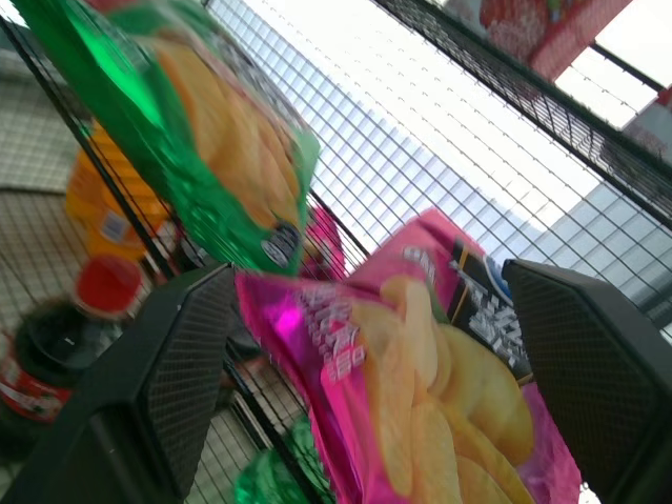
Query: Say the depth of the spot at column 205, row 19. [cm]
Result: 24.7 cm.
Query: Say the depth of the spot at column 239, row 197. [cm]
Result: 16.9 cm.
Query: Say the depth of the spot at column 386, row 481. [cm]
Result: 9.7 cm.
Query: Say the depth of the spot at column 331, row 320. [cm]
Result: 11.8 cm.
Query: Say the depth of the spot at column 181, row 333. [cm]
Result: 7.0 cm.
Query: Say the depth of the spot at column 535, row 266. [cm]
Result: 9.3 cm.
